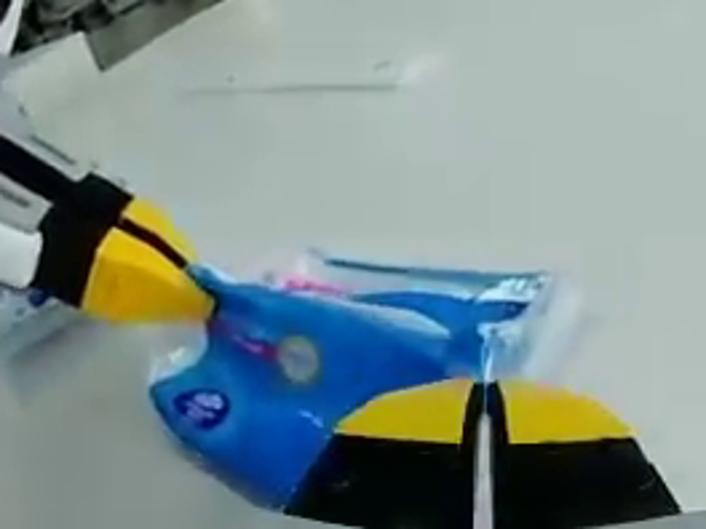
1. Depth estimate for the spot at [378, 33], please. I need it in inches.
I'd say 19.9 in.
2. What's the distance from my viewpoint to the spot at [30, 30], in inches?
Roughly 174.6 in from the viewpoint.
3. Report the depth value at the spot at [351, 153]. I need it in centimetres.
The depth is 33.4 cm.
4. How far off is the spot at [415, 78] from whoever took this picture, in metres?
0.387 m.
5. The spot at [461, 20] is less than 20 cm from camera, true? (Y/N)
N
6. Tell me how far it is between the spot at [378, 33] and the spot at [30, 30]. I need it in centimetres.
I'd say 536.4 cm.
